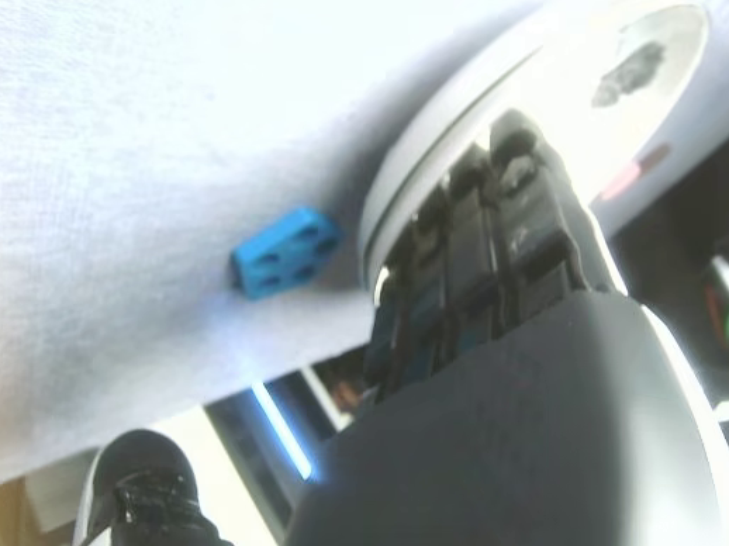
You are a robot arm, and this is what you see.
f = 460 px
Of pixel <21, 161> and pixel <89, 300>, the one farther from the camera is pixel <89, 300>.
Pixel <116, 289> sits 16.5 cm from the camera.
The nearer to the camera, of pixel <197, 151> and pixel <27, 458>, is pixel <197, 151>.
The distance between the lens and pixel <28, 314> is 15.1 cm.
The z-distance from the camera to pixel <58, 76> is 10.5 cm.
